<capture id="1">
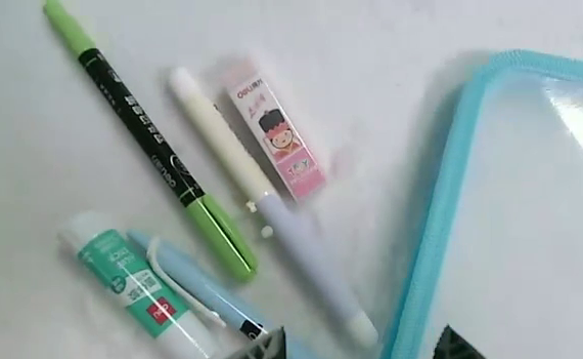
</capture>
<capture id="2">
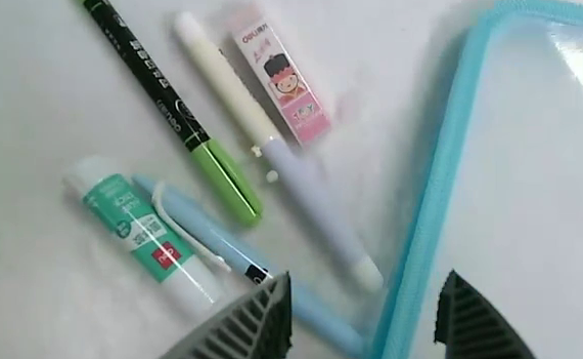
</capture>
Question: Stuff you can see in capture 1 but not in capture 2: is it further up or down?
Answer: up

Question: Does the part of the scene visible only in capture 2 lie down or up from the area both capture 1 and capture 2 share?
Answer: down

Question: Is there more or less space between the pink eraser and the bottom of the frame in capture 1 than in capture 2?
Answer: less

